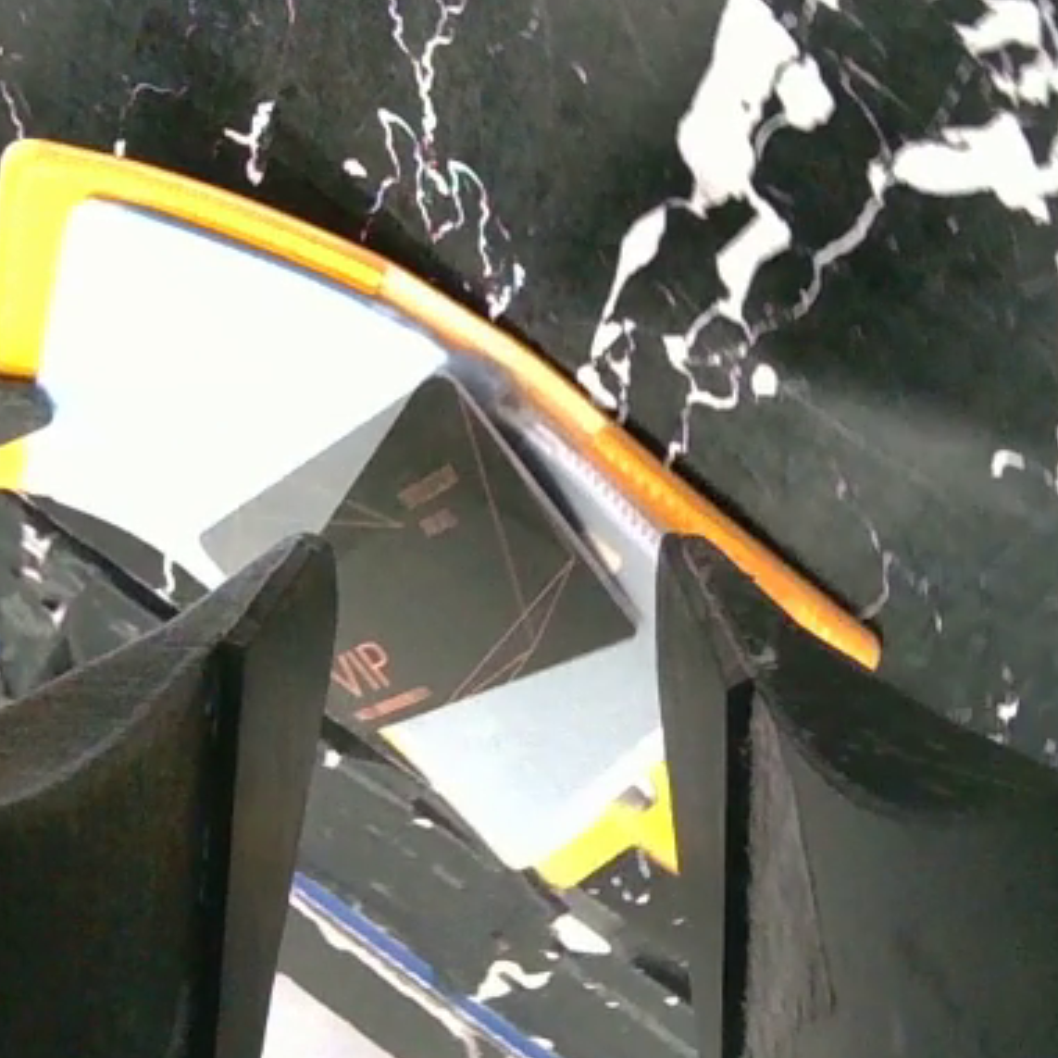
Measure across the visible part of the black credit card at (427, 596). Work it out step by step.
Physical span ≈ 5.2 cm
Edge pixels: (330, 453), (490, 687)
Span in the image = sqrt((490 - 330)^2 + (687 - 453)^2) = 283 px
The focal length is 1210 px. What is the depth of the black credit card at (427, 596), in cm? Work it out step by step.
Depth = focal length * physical span / span in the image = 1210 * 5.2 / 283 = 22.2 cm
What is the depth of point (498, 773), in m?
0.230
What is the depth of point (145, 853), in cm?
7.8
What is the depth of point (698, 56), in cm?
15.6
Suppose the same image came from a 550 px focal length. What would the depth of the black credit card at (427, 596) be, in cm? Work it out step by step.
Depth = focal length * physical span / span in the image = 550 * 5.2 / 283 = 10.1 cm
